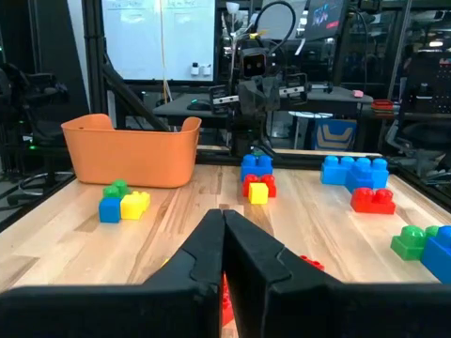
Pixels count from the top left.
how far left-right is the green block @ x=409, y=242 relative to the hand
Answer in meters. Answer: 0.272 m right.
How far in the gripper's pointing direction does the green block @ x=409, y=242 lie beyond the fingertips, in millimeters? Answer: 247 mm.
